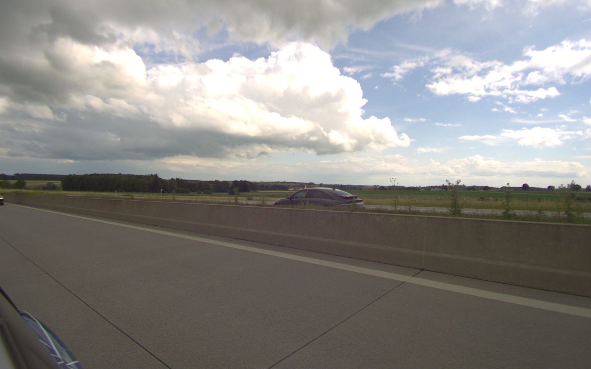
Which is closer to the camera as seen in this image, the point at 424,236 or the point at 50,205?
the point at 424,236

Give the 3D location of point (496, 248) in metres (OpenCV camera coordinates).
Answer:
(3.13, 0.96, 4.68)

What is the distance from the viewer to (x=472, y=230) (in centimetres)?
496

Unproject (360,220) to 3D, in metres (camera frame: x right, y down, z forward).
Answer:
(1.42, 0.73, 6.24)

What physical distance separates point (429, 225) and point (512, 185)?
1.44m

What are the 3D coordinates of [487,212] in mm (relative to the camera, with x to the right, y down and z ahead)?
(3359, 486, 5246)

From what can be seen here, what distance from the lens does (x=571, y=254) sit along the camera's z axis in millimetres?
4129

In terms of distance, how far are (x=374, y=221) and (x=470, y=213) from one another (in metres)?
1.67

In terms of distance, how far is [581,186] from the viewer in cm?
487

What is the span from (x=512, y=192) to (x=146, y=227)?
11.4 m

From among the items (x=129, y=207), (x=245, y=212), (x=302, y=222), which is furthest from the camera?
(x=129, y=207)

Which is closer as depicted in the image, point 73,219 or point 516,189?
point 516,189

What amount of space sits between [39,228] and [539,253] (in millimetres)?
15155

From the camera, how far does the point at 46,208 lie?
2383 cm

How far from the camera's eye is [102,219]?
49.7ft

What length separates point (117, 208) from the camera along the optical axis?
14663 mm

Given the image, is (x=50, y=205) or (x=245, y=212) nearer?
(x=245, y=212)

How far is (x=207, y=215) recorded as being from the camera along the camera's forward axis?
32.1 ft

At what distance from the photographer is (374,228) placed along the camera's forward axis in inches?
236

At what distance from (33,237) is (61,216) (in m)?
9.10

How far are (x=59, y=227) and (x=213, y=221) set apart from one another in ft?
23.0

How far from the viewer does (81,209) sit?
18.2 m

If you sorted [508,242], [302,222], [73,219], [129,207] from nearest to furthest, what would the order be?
[508,242]
[302,222]
[129,207]
[73,219]
